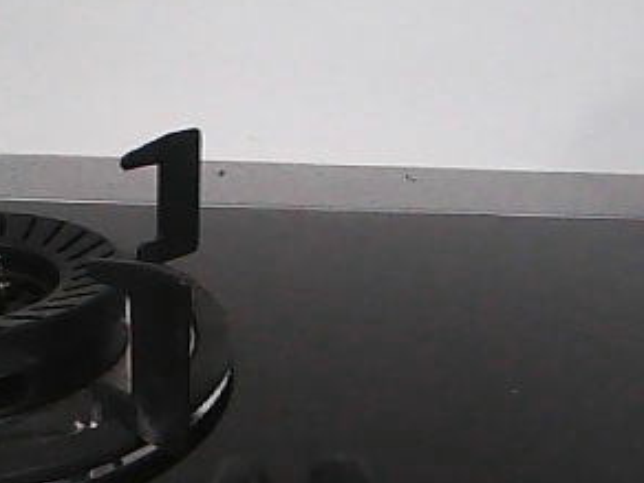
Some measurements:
For this image, is the camera closer to pixel 325,16 or not, when compared with pixel 166,402? (Y/N) -> N
Camera-to-pixel 605,91 range? Roughly is fine. -> ~60 cm
Give me the direct distance from pixel 34,351 to pixel 325,16. Roughly is fine. -> ~32 cm
Which is further into the scene, pixel 503,31 or pixel 34,351? -> pixel 503,31
From the camera, how far is pixel 360,197? Roughly is fine. -> ~55 cm
